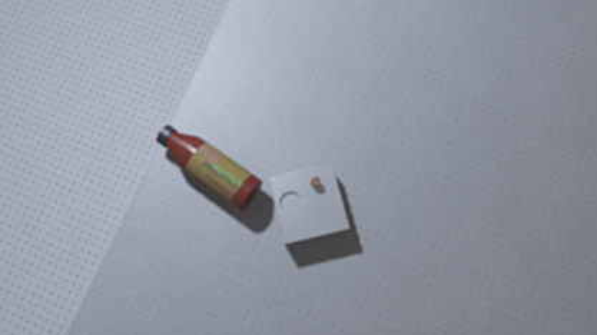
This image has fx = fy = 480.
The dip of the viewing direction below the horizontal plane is 75°.
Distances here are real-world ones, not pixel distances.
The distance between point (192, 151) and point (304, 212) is 16.6 centimeters.
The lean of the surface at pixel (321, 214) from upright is 90°.
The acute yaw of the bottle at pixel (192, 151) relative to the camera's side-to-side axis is 35°.
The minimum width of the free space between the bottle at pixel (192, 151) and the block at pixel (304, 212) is 0.9 centimeters.
